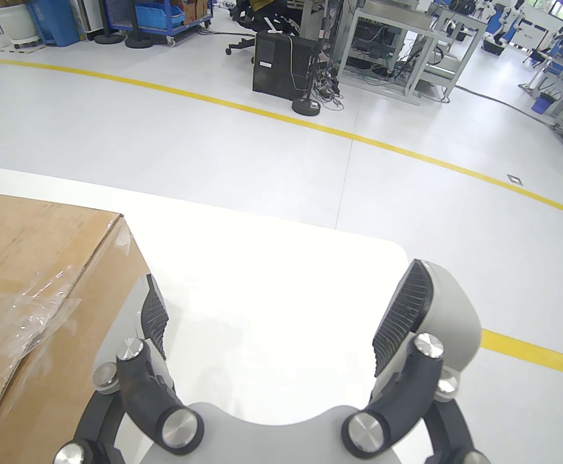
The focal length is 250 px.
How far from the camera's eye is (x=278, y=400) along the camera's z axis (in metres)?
0.28

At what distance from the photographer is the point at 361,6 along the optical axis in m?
2.73

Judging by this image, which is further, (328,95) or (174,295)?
(328,95)

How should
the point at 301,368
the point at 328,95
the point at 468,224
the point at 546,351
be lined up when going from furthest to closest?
the point at 328,95 → the point at 468,224 → the point at 546,351 → the point at 301,368

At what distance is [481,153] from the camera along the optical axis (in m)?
2.26

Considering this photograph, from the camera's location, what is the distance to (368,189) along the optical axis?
5.347 feet

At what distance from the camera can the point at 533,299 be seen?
1.24m

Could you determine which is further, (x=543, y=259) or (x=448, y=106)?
(x=448, y=106)

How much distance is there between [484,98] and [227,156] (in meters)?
3.88

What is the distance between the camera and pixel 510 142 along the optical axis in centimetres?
252.4

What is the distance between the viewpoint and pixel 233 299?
35.7 cm

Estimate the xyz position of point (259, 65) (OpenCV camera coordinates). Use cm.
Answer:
(-20.3, -149.8, 231.2)

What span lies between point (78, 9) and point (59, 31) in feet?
1.09

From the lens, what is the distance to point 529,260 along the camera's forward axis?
1420 mm

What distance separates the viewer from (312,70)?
7.305 feet

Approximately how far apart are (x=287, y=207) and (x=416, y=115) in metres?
2.12

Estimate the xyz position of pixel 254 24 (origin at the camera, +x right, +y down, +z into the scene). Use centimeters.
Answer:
(-29.9, -228.3, 278.1)

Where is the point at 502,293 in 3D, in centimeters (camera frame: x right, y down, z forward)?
(111.9, 31.4, 124.3)

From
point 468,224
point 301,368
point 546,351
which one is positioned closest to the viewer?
point 301,368

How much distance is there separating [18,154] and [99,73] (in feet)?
4.34

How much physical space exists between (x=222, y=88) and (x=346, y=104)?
120.5 centimetres

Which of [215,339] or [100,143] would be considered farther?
[100,143]

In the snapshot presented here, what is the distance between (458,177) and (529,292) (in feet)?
3.13
